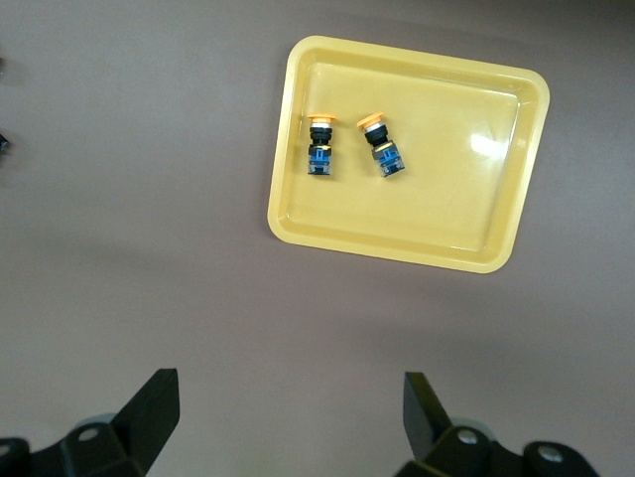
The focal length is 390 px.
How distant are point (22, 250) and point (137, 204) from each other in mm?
195

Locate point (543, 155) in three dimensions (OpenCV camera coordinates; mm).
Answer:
(302, -114, 515)

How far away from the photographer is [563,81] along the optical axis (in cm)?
49.7

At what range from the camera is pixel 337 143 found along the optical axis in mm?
522

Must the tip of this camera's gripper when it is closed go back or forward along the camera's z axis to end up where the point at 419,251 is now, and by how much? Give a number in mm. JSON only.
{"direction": "forward", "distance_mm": 366}

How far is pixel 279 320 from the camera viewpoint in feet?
1.876

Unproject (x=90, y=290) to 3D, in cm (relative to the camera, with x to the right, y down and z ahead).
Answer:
(-34.6, 7.6, 57.4)

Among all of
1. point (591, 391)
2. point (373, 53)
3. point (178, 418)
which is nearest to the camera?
point (178, 418)

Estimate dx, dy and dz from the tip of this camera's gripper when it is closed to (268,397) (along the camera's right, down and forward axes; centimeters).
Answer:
(-7.0, 18.6, 43.2)

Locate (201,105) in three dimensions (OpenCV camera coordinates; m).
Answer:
(-0.160, -0.182, 0.519)

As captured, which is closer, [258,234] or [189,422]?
[258,234]

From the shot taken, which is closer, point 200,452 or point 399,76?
point 399,76

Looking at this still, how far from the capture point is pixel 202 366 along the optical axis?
59.0 cm

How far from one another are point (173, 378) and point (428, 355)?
0.494 metres

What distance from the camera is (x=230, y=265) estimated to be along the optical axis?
56.0cm

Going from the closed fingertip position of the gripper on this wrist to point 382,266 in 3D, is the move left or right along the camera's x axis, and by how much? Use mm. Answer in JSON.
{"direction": "right", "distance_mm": 100}

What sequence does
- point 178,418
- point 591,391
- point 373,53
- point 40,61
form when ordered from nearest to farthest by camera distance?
point 178,418 < point 373,53 < point 40,61 < point 591,391

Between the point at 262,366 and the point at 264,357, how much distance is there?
0.015 m

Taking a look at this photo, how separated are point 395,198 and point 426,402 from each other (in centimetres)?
43.1

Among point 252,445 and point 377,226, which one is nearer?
point 377,226

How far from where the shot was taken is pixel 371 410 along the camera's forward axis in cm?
59.3

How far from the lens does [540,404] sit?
58.2 centimetres

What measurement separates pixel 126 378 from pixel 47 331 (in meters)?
0.141

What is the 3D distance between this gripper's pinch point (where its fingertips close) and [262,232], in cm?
39.8

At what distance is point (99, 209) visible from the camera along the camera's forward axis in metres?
0.551

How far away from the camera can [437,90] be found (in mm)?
504

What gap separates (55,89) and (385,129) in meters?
0.452
